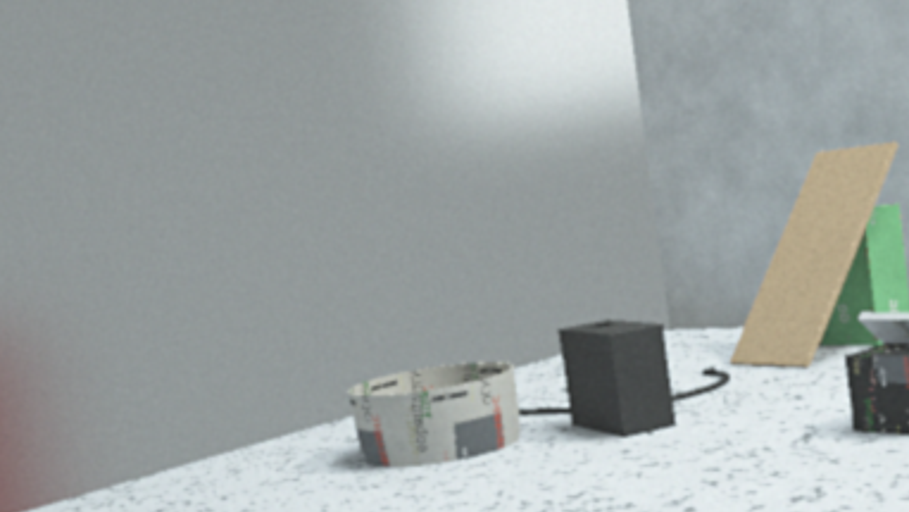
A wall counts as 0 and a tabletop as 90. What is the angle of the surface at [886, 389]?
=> about 0°
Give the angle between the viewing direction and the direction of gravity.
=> about 87°
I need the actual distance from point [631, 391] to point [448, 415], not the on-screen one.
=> about 5 inches
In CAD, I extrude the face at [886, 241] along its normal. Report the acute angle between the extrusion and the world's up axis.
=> about 90°
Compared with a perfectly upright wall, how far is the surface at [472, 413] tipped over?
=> about 2°
